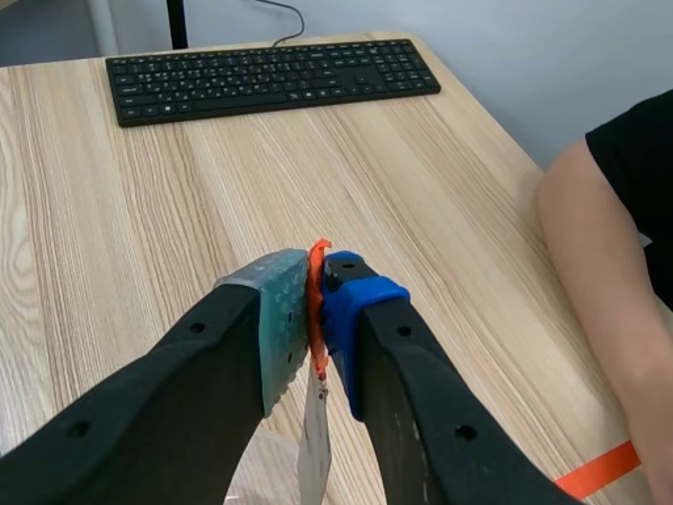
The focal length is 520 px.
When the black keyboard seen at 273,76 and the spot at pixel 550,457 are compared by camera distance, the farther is the black keyboard seen at 273,76.
